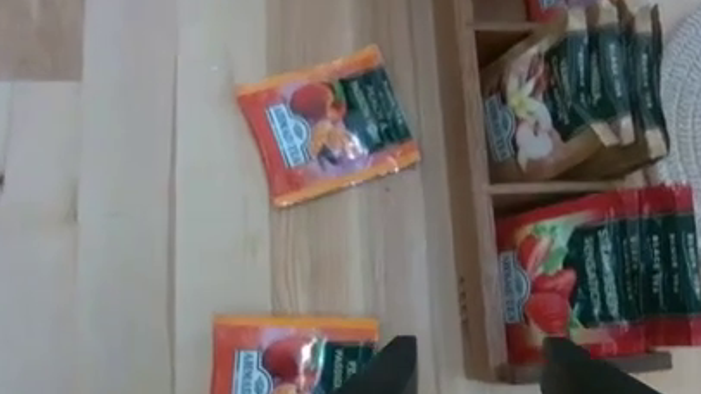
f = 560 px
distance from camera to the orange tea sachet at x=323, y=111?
It's 11.0 in away.
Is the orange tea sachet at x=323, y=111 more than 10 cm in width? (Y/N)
N
